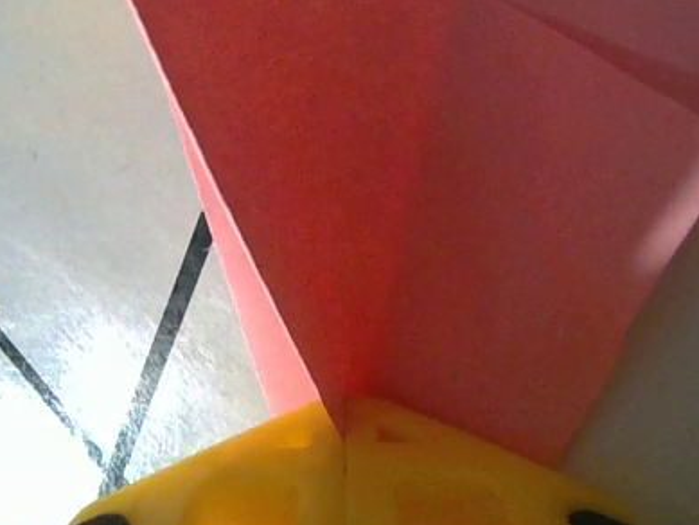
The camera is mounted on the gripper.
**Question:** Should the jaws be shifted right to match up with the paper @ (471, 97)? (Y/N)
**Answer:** Y

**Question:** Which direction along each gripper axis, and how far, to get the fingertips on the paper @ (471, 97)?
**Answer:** 0.014 m right, 0.045 m up, 0.007 m forward

